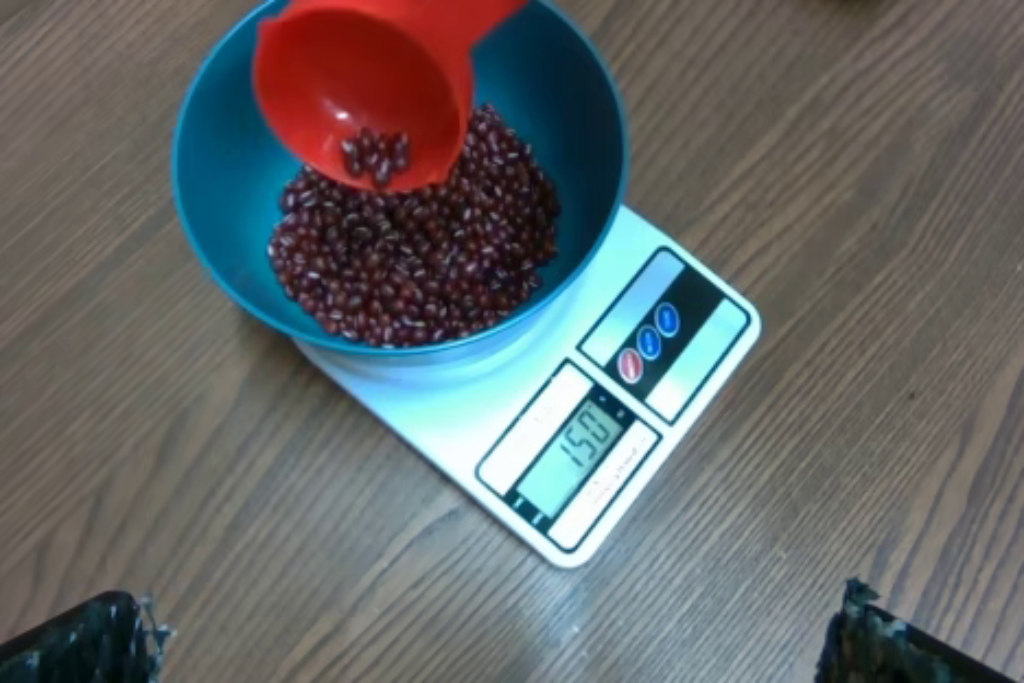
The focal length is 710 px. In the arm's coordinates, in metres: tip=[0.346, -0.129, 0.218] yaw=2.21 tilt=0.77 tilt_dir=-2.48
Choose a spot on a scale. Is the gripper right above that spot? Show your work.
Scale: at (624, 414)
Going straight down, the gripper lands at: (503, 620)
Gap right in the picture ≈ 0.054 m
Gap up in the picture ≈ 0.087 m
Picture right, in the arm's axes = (cos(yaw), sin(yaw)) = (cos(2.21), sin(2.21)) = (-0.597, 0.803)
Picture up, in the arm's axes = (-sin(yaw), cos(yaw)) = (-0.803, -0.597)
Move = gap right × picture right + gap up × picture up = 0.054 × (-0.597, 0.803) + 0.087 × (-0.803, -0.597) = (-0.102, -0.009) m
Target = tip + move = (0.346, -0.129) + (-0.102, -0.009) = (0.244, -0.138) m
Distance to move = √((-0.102)² + (-0.009)²) = 0.102 m
Lined up (within 0.02 m)? 0.102 ≥ 0.02, so no
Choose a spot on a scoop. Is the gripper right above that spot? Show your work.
Scoop: at (366, 86)
Going straight down, the gripper lands at: (503, 620)
Gap right in the picture ≈ -0.041 m
Gap up in the picture ≈ 0.151 m
Picture right, in the arm's axes = (cos(yaw), sin(yaw)) = (cos(2.21), sin(2.21)) = (-0.597, 0.803)
Picture up, in the arm's axes = (-sin(yaw), cos(yaw)) = (-0.803, -0.597)
Move = gap right × picture right + gap up × picture up = -0.041 × (-0.597, 0.803) + 0.151 × (-0.803, -0.597) = (-0.097, -0.123) m
Target = tip + move = (0.346, -0.129) + (-0.097, -0.123) = (0.249, -0.252) m
Distance to move = √((-0.097)² + (-0.123)²) = 0.157 m
Lined up (within 0.02 m)? 0.157 ≥ 0.02, so no
